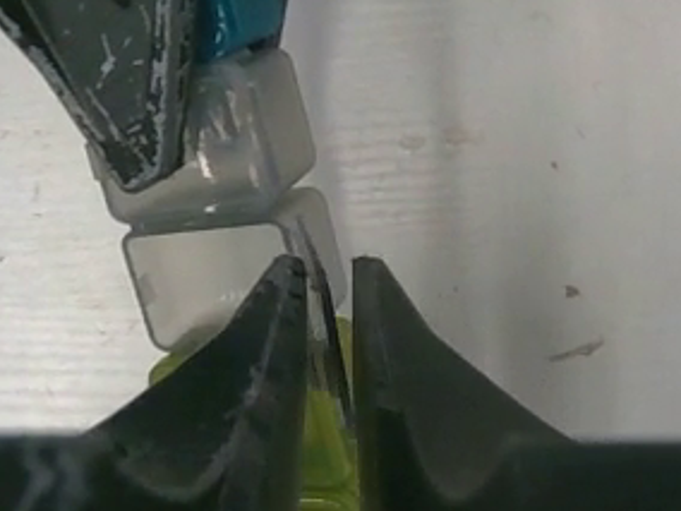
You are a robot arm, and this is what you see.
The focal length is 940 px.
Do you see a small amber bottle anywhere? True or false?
false

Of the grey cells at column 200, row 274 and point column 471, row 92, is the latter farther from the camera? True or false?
true

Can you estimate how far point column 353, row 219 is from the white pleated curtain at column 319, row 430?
no white pleated curtain in view

